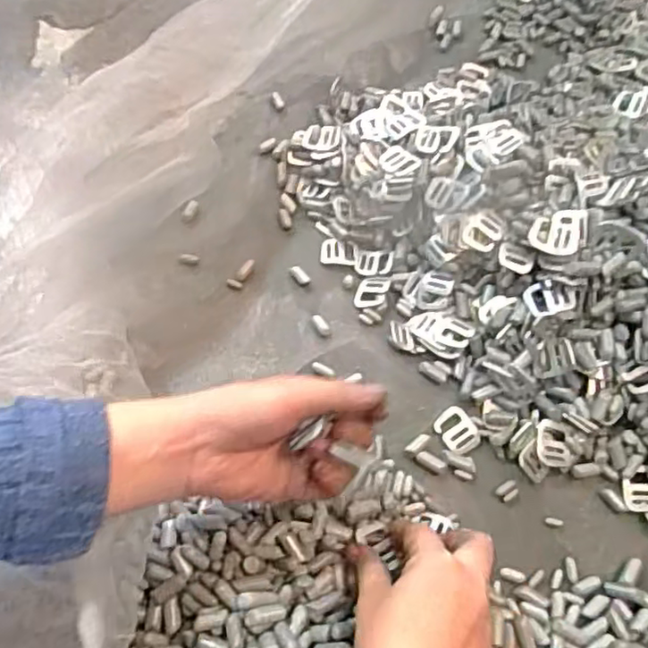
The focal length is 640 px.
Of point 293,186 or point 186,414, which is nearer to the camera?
point 186,414

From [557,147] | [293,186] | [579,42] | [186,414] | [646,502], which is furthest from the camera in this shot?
[579,42]

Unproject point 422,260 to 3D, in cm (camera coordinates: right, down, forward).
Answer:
(8.1, -5.2, 52.4)

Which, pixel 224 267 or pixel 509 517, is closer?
pixel 509 517

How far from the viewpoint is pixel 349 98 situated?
0.599 metres

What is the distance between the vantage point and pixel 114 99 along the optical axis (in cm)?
46.3

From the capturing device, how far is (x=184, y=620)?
0.371 m

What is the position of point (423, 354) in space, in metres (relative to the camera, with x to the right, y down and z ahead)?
(0.076, 0.023, 0.486)

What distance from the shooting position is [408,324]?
19.75 inches

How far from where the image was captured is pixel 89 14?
0.649 meters

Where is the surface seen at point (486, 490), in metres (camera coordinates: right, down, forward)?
(0.116, 0.118, 0.447)

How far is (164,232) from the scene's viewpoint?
54.6 cm

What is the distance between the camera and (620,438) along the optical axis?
44.2 cm

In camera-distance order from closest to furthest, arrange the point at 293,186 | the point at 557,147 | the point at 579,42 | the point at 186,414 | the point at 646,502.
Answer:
the point at 186,414 → the point at 646,502 → the point at 557,147 → the point at 293,186 → the point at 579,42

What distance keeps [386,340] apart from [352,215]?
11.7cm

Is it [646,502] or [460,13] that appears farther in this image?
[460,13]

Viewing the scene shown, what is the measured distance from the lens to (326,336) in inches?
19.63

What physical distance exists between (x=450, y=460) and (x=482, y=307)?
4.65 inches

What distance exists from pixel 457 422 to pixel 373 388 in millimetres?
146

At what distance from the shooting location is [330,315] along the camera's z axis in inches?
20.19

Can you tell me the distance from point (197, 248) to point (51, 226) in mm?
138

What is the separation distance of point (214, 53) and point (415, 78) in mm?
217

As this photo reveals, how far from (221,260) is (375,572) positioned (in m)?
0.286
